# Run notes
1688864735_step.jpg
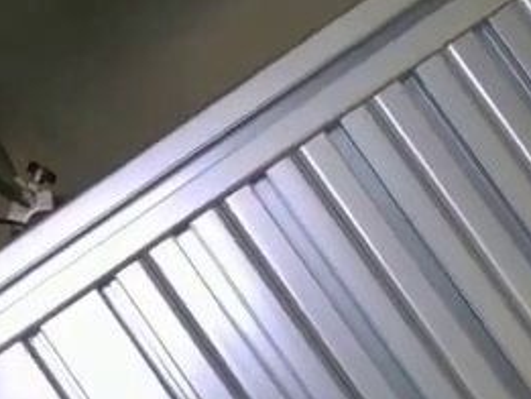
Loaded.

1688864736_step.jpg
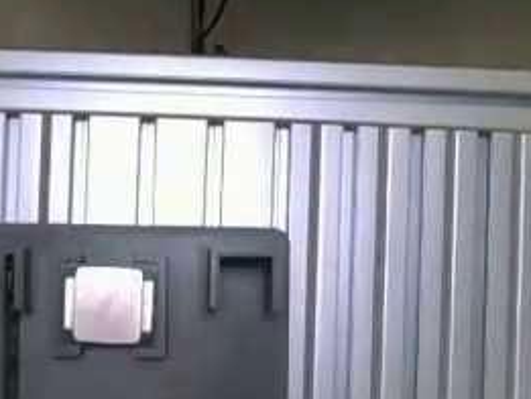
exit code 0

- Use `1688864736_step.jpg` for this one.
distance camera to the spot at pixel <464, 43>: 142 cm
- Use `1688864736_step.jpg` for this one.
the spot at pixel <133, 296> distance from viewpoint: 44 cm
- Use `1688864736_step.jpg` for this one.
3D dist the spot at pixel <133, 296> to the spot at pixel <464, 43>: 111 cm
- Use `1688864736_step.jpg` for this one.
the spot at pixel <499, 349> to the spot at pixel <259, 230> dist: 16 cm
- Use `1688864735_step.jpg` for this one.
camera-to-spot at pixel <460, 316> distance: 35 cm
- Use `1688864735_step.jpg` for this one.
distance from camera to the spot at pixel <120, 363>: 33 cm
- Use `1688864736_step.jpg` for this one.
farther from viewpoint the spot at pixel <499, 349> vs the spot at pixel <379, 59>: the spot at pixel <379, 59>
